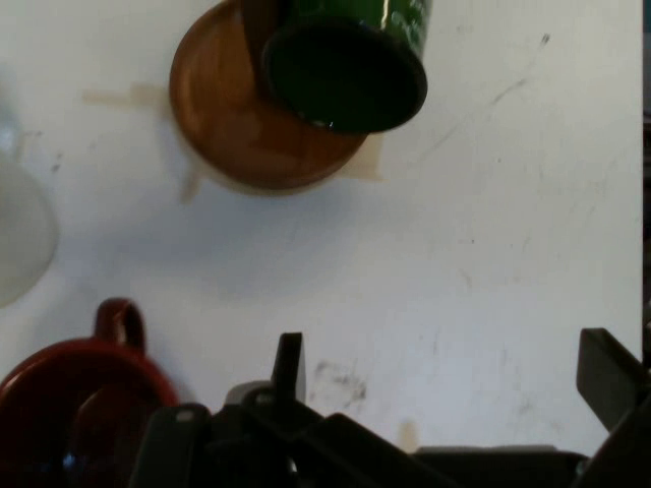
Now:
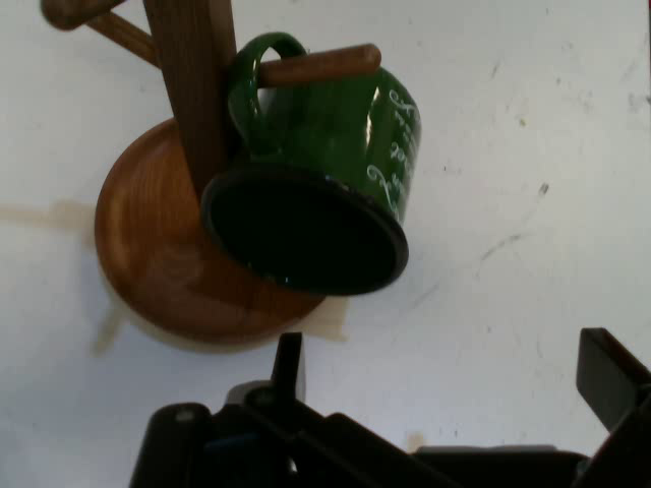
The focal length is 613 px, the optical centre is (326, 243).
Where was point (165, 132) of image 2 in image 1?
[214, 17]
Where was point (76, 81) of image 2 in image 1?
out of view
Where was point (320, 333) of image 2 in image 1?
[360, 175]
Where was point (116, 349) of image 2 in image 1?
[199, 196]
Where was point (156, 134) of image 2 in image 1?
[207, 19]
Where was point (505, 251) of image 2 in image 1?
[512, 95]
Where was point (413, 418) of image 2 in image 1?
[439, 232]
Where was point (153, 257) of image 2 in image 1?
[218, 123]
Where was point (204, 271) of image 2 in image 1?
[261, 131]
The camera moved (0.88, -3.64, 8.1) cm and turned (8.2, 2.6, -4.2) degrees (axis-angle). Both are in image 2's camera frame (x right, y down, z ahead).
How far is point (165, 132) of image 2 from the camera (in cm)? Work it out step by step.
Same point in image 1: (214, 17)
Lens distortion: small
Without the rotation = (214, 17) rotated by (-8.2, -2.6, 4.2) degrees = (204, 103)
Shift in x = 204 − 165 = 39 px
Pixels from centre = 204 − 326 = -122 px
Depth = (focal length × move right − pixels from centre × move ahead) / shift = (613 × 0.88 − (-122) × 8.1) / 39 = (539.44 − (-988.2)) / 39 = 1527.64 / 39 = 39.2 cm
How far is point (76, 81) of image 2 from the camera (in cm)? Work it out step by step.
Same point in image 1: out of view, so can't triangulate
Estimated depth ≈ 41.2 cm
